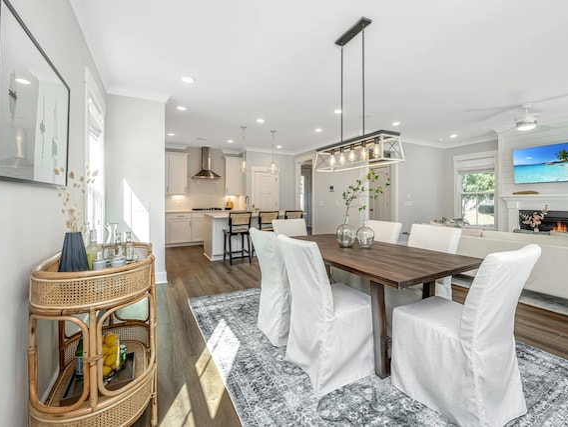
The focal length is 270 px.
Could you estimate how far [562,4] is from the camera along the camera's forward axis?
1.99 metres

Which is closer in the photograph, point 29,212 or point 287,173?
point 29,212

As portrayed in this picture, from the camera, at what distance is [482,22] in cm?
221

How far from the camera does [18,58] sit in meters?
1.22

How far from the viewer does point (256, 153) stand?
755 centimetres

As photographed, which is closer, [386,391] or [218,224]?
[386,391]

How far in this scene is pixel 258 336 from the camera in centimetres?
235

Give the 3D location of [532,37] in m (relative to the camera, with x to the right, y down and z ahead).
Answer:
(2.29, -1.62, 2.40)

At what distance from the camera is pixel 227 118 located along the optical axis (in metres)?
4.94

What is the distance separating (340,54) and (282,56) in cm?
60

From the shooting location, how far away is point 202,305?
10.1ft

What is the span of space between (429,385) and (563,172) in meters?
5.67

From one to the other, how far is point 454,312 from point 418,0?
2209 mm

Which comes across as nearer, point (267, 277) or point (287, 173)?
point (267, 277)

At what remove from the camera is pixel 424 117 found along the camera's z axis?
15.7 feet

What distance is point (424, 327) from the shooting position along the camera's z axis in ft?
4.94

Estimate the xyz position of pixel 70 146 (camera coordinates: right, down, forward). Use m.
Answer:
(-1.61, -0.51, 2.12)

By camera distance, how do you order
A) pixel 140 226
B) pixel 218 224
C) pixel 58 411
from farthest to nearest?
1. pixel 218 224
2. pixel 140 226
3. pixel 58 411

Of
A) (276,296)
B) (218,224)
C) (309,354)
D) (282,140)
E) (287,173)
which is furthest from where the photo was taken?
(287,173)

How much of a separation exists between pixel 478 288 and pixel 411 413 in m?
0.80

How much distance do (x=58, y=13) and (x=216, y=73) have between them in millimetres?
1573

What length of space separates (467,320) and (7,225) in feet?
6.98

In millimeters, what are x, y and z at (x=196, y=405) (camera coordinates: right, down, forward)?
(-504, 1109, 1587)
